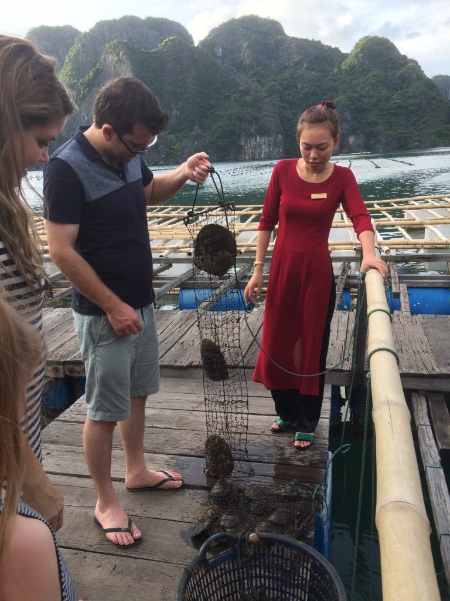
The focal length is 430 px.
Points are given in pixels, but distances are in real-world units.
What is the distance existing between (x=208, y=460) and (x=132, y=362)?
0.92 metres

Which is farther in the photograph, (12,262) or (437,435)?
(437,435)

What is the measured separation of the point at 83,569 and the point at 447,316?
16.3 feet

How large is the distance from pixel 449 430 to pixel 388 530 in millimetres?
3425

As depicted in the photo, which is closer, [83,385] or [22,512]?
[22,512]

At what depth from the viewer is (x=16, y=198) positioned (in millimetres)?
1416

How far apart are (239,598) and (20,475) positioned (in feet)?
4.65

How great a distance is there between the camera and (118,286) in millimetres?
2176

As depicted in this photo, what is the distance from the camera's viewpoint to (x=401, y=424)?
1.13 meters

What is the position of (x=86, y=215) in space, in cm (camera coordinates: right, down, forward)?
(-65, -40, 202)

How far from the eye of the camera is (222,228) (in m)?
2.38

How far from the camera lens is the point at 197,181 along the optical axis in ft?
7.48

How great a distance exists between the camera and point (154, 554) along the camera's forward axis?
2254 millimetres

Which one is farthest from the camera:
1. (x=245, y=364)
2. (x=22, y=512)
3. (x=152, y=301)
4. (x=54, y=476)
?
(x=245, y=364)

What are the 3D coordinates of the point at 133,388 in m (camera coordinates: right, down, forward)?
(-0.51, 0.49, 2.43)

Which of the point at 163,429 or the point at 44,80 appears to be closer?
the point at 44,80

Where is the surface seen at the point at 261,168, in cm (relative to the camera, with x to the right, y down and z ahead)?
(560, -2012, 6588)

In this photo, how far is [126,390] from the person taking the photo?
222cm

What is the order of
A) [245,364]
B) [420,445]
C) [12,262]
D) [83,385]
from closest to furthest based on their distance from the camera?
[12,262]
[420,445]
[245,364]
[83,385]

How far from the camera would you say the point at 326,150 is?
8.36ft

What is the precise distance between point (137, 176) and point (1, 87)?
0.93 meters

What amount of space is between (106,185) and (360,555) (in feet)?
12.3

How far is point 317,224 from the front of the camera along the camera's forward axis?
8.79 feet
